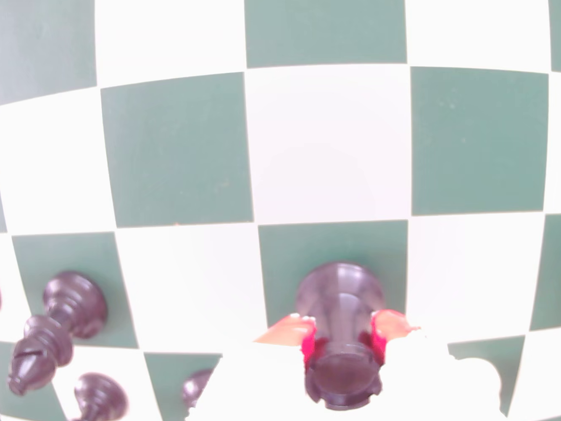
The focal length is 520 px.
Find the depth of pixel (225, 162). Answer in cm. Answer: roughly 12.1 centimetres
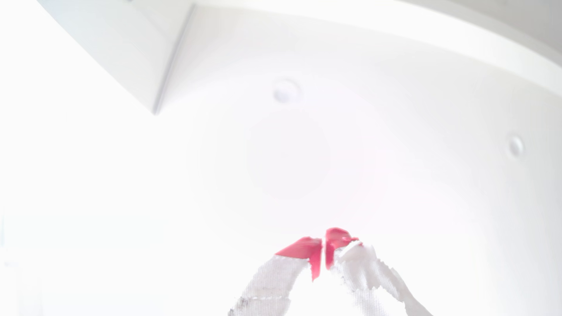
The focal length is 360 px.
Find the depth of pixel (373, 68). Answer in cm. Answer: roughly 29.4 centimetres
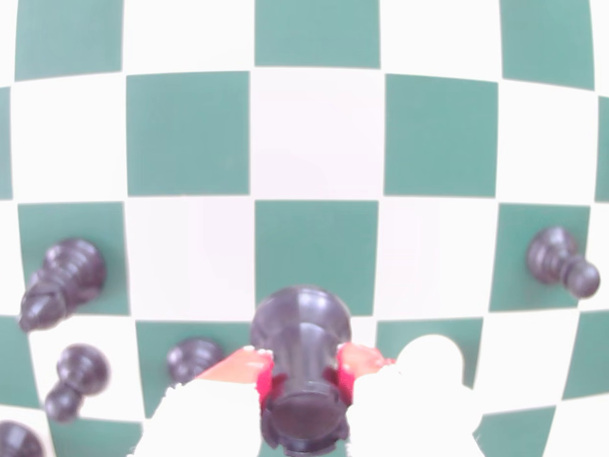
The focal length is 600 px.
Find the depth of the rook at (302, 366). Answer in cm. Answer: roughly 10.3 centimetres
